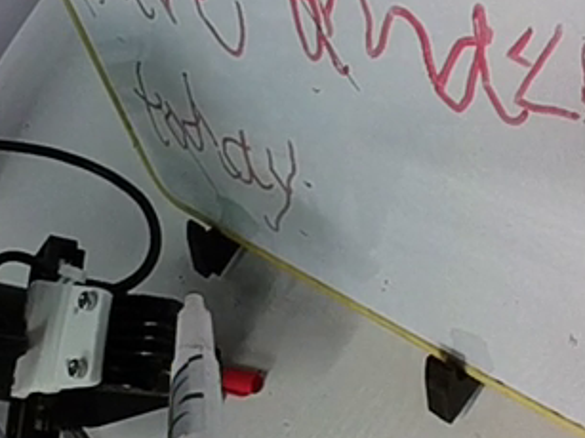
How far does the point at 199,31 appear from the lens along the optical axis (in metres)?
0.225

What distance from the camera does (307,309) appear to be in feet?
1.083

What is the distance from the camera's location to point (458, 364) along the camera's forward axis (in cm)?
25.1

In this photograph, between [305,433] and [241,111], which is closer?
[241,111]

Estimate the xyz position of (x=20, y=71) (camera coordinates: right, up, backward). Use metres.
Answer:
(-0.276, 0.150, -0.615)

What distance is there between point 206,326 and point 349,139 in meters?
0.088

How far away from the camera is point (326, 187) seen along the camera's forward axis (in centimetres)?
23.6

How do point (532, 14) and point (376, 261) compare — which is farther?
point (376, 261)

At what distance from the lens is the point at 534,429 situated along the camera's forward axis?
0.817 ft

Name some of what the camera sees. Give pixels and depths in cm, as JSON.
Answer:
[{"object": "white marker", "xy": [187, 421], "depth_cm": 11.1}]

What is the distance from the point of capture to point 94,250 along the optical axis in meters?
0.440

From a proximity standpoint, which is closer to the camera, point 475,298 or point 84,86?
point 475,298

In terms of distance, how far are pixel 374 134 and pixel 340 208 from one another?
0.049m

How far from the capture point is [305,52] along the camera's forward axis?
7.59 inches

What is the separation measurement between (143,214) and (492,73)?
1.021 ft

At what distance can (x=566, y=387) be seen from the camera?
0.205m

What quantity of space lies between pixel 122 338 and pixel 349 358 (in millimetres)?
125

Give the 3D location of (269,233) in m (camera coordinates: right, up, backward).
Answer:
(-0.010, -0.007, -0.300)
